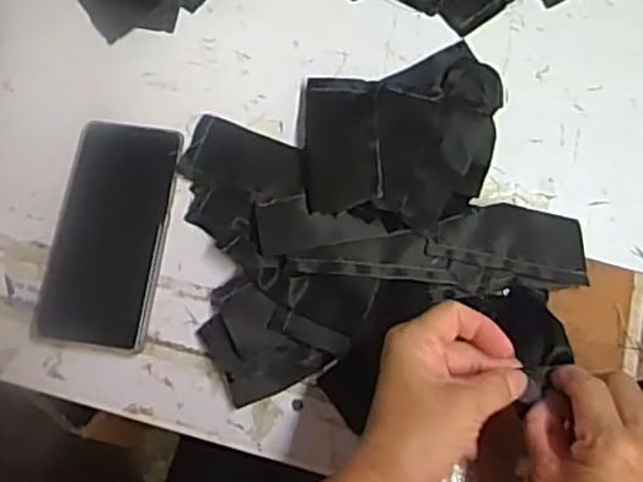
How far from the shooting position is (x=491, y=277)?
49.1 cm

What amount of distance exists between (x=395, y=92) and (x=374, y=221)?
0.343 ft

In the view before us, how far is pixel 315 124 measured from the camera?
20.90 inches

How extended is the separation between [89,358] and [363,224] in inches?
8.23

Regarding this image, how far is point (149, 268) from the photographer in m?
0.517

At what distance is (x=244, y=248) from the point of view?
49.8 centimetres

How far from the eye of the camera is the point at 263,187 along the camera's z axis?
523 mm

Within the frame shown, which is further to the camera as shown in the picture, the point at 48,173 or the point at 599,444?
the point at 48,173

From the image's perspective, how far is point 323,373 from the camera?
505mm

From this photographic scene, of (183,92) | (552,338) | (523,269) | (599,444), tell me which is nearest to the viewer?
(599,444)

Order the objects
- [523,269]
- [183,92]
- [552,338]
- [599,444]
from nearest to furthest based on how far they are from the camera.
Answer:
1. [599,444]
2. [552,338]
3. [523,269]
4. [183,92]

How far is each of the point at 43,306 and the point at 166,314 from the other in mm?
85

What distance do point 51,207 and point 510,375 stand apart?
344 millimetres

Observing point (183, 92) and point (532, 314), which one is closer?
point (532, 314)

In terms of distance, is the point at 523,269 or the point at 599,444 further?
the point at 523,269

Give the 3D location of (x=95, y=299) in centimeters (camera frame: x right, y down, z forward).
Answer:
(-15.9, 4.0, 51.1)

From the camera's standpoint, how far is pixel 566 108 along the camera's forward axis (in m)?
0.566

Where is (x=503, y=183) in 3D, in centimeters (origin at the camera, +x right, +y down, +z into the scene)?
(13.6, -4.4, 54.7)

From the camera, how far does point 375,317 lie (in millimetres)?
484

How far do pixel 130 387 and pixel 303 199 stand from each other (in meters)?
0.173

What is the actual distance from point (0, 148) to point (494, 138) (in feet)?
1.222

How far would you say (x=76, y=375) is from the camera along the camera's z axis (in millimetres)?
500

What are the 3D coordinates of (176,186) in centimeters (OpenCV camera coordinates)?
(-10.7, -4.1, 52.9)
